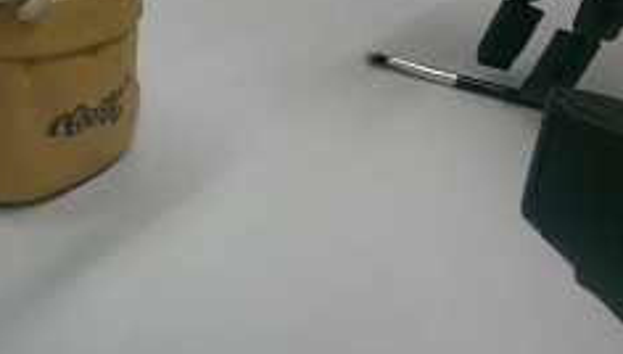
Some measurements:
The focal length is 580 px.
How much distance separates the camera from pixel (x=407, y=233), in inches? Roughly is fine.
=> Depth: 9 in.
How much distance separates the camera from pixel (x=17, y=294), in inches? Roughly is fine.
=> Depth: 7 in.
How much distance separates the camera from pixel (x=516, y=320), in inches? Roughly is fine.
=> Depth: 8 in.
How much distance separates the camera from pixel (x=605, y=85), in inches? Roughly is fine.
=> Depth: 16 in.
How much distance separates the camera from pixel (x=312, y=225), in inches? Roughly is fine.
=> Depth: 9 in.
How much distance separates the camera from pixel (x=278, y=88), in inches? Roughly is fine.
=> Depth: 12 in.
